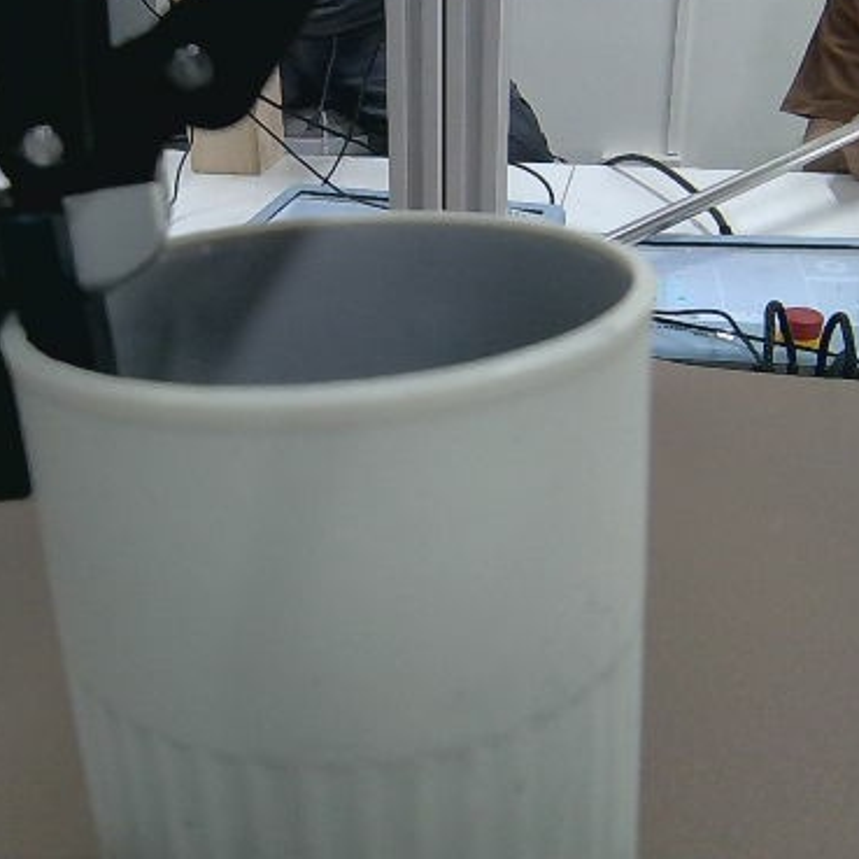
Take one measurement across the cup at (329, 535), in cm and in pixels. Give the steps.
Physical size ≈ 7.6 cm
Edges: (43, 535), (643, 535)
Size in the image = 643 − 43 = 600 px
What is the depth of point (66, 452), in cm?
12.9
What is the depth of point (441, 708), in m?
0.124
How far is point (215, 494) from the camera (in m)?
0.118
